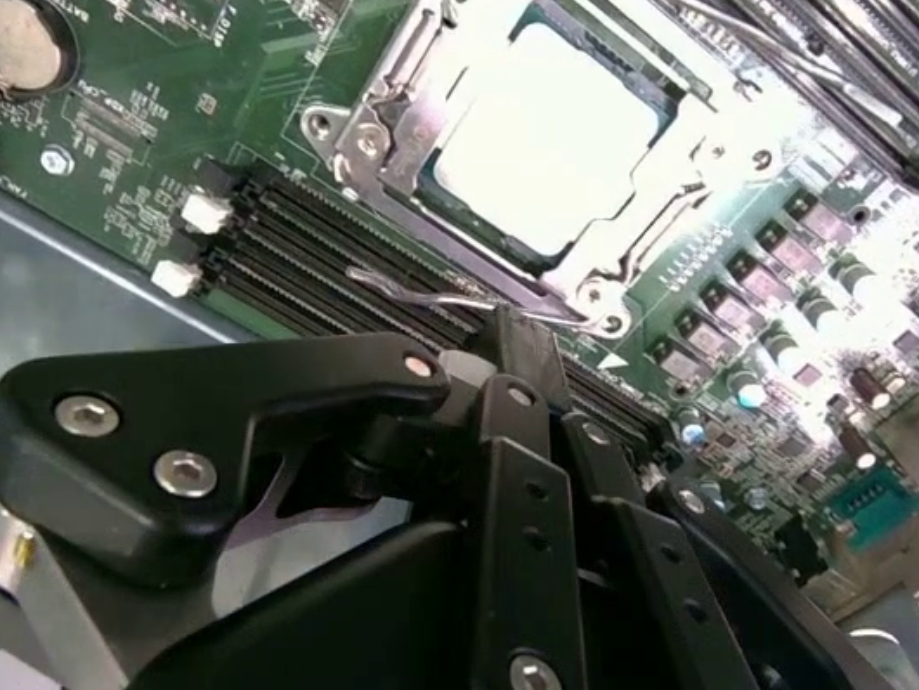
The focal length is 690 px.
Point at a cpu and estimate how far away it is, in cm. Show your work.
Pixel: (555, 137)
Opposite edges: (493, 224), (606, 71)
Size in the image = √((606 − 493)² + (224 − 71)²) = 190 px
Actual size ≈ 4.3 cm
Distance from the camera = focal length × actual size / size in the image = 690 × 4.3 / 190 = 15.6 cm
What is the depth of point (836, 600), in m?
0.219
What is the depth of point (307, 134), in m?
0.170
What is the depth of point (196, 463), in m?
0.076
